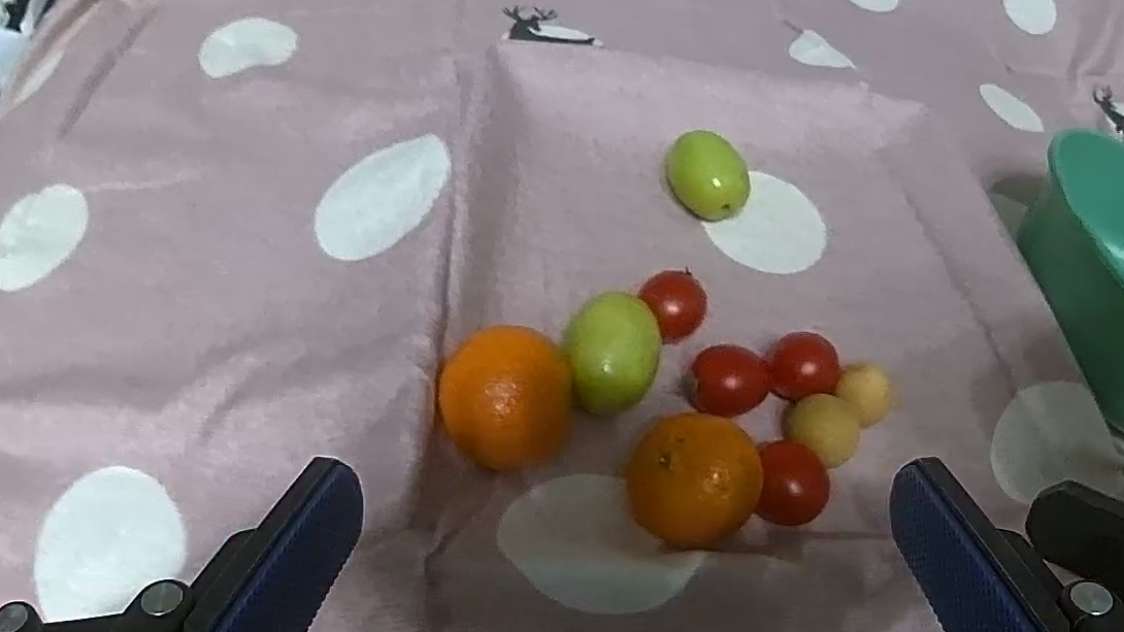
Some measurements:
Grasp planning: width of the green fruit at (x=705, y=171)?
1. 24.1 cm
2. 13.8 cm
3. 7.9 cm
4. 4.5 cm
4. 4.5 cm
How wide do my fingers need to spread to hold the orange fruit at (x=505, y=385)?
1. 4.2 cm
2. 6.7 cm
1. 4.2 cm
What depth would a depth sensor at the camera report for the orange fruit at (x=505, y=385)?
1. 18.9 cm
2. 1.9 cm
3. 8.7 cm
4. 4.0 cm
1. 18.9 cm
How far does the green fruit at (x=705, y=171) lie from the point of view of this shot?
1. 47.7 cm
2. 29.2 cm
2. 29.2 cm
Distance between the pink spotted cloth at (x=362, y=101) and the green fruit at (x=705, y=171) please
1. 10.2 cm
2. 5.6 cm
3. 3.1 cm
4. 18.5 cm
4. 18.5 cm
